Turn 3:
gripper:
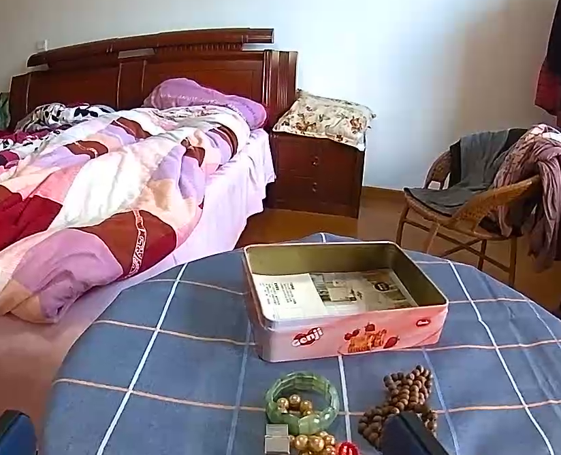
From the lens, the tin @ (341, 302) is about 1.5 feet away.
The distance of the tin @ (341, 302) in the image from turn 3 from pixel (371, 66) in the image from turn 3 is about 7.7 feet.
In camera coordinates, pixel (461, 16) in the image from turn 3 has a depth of 7.4 feet.
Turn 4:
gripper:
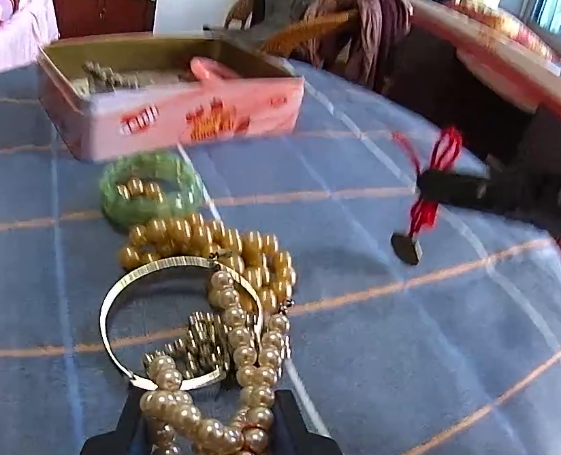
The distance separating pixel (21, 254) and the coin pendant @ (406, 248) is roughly 0.7 feet.
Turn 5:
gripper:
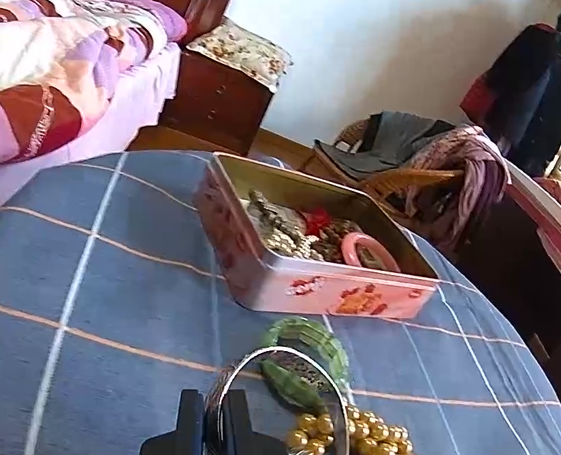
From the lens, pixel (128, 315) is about 0.7 feet away.
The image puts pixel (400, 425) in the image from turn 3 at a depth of 0.3 feet.
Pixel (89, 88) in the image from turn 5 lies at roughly 2.4 feet from the camera.
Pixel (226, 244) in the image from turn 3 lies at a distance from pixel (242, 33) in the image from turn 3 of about 5.0 feet.
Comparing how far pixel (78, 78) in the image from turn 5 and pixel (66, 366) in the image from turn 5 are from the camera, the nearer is pixel (66, 366) in the image from turn 5.
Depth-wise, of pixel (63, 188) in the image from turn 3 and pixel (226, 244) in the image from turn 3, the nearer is pixel (63, 188) in the image from turn 3.
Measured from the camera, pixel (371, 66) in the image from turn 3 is 8.1 feet away.
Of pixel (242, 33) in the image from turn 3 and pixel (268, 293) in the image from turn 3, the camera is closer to pixel (268, 293) in the image from turn 3.
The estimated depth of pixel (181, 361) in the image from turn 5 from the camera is 0.7 feet.
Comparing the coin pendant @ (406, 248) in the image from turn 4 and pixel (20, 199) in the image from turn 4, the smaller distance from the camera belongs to pixel (20, 199) in the image from turn 4.
